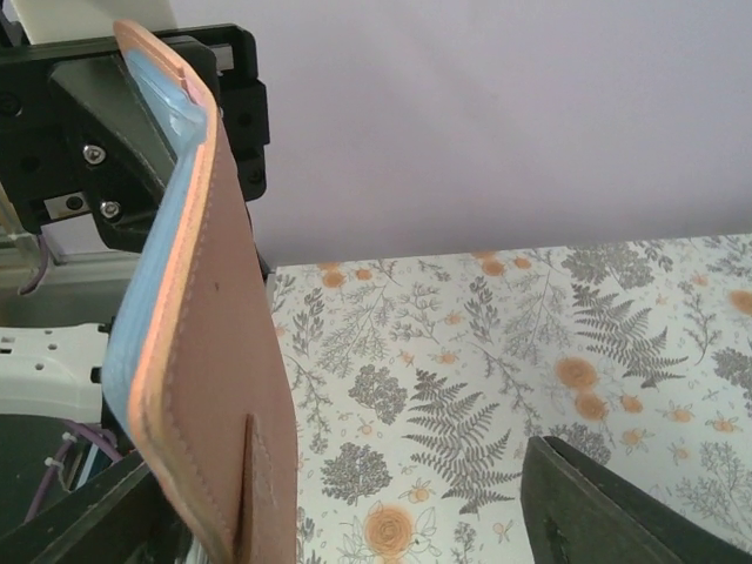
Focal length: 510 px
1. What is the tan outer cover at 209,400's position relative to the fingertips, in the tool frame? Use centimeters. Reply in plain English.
Roughly 2 cm to the left, 2 cm up and 1 cm back.
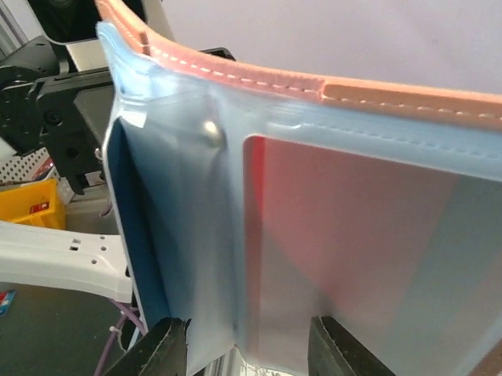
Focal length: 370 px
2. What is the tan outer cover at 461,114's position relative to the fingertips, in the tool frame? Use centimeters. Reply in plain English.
Roughly 3 cm to the right, 6 cm up and 1 cm back.
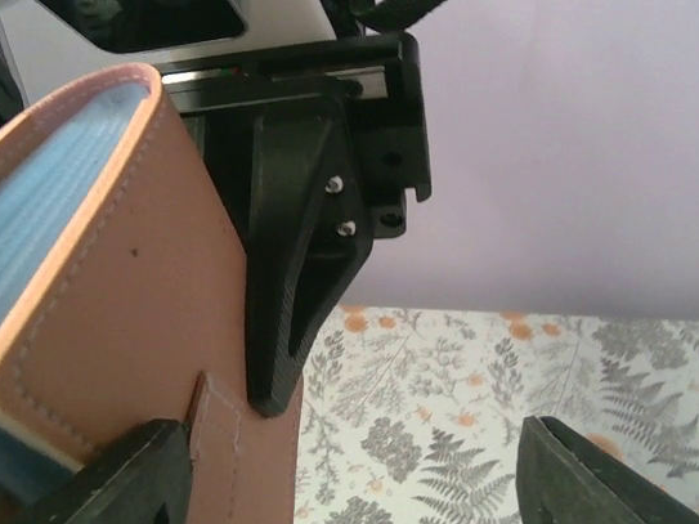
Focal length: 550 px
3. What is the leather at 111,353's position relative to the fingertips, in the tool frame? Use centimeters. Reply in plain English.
Roughly 4 cm to the left, 3 cm up and 1 cm back.
